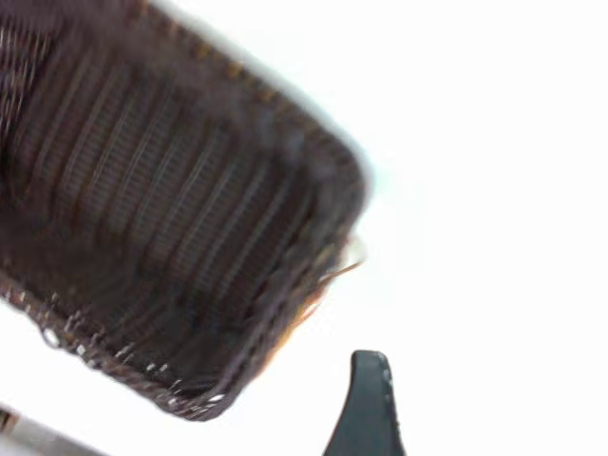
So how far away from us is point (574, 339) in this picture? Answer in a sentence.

I'd estimate 49.7cm.

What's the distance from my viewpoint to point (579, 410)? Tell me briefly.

50.4cm from the camera.

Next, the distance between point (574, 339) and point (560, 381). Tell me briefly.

About 3.9cm apart.

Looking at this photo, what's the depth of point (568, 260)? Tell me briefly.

About 48.9cm from the camera.

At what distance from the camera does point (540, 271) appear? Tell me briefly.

Close to 49.2cm.

